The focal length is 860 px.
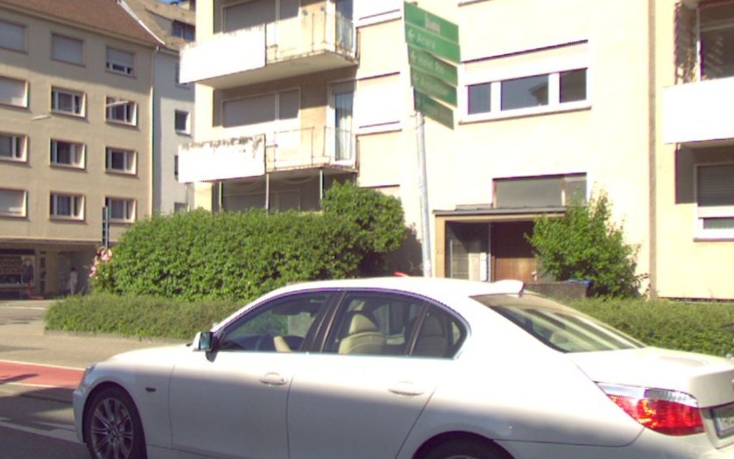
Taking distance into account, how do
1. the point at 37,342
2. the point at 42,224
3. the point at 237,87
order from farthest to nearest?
1. the point at 42,224
2. the point at 237,87
3. the point at 37,342

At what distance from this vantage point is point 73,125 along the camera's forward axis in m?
44.6

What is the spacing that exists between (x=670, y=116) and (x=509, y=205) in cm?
363

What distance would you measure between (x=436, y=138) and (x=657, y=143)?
15.9ft

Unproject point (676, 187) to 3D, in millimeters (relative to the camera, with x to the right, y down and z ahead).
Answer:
(6192, -819, 18525)

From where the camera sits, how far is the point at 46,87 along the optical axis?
43.2 metres

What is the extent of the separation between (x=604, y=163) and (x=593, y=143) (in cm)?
48

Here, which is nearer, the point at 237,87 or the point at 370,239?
the point at 370,239

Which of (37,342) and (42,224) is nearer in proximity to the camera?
(37,342)

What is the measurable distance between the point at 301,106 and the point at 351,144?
1.91 meters

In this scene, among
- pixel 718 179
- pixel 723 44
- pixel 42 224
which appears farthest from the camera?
pixel 42 224

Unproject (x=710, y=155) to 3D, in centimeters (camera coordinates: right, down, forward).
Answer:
(670, -141, 1819)

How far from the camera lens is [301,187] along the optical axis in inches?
916

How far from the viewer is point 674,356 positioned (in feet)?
13.6

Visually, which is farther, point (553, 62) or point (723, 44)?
point (723, 44)

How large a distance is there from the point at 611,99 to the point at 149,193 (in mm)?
35048

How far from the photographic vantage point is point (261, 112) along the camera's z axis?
24.3m

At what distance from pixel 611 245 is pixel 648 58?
403 centimetres

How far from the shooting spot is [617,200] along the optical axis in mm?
18486

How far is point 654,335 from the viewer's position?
4800 mm

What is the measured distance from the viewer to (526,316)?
452 cm

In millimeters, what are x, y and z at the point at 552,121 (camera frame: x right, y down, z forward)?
(3947, -2286, 19480)

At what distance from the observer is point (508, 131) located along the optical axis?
20.0 metres
